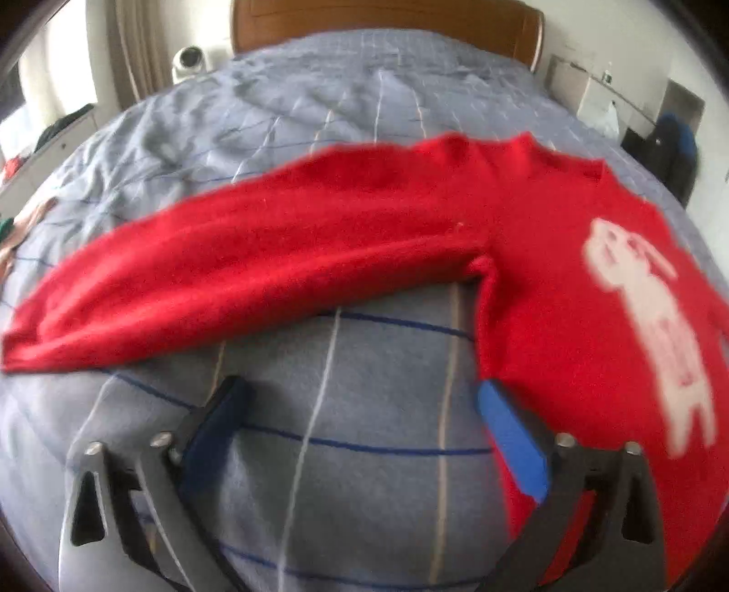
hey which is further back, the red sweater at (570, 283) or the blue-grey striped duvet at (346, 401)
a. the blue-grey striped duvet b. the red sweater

b

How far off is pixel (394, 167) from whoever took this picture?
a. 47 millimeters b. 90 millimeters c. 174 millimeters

c

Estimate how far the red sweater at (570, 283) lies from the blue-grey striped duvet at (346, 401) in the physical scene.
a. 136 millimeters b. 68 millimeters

a

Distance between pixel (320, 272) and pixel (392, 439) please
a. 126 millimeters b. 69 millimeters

b

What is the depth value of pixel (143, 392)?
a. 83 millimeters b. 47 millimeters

a

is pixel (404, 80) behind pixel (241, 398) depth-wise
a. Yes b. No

a

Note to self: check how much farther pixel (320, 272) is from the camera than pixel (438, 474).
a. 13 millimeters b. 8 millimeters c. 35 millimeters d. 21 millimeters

c

